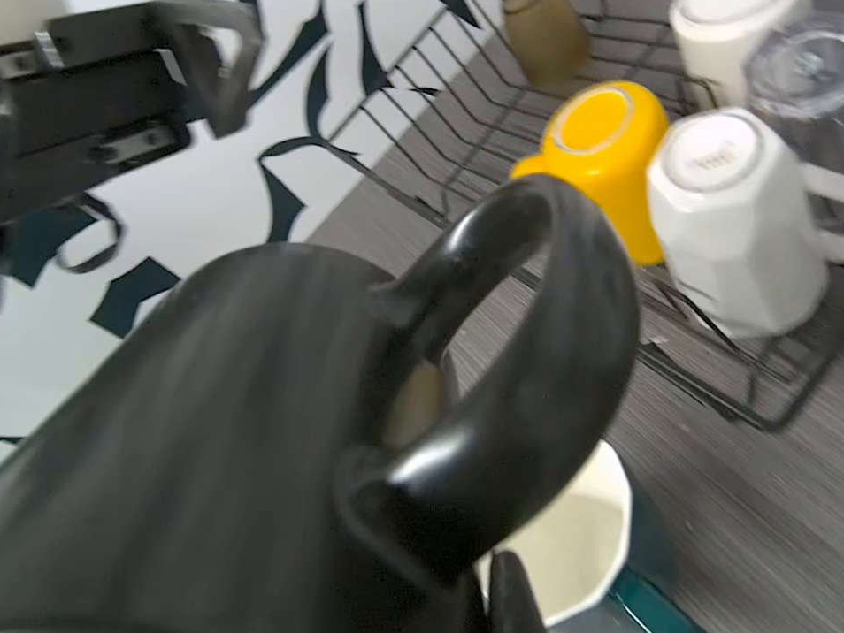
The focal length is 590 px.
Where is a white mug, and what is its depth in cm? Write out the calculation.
Pixel: (744, 244)
Edge pixels: (708, 315), (796, 157)
Apparent size = √((796 - 708)² + (315 - 157)²) = 181 px
Real size ≈ 9.2 cm
Distance = focal length × real size / apparent size = 590 × 9.2 / 181 = 30.0 cm
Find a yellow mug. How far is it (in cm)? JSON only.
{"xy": [602, 133], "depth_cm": 35.0}
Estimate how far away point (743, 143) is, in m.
0.281
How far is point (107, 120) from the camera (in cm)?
27.2
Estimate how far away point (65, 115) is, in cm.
25.8
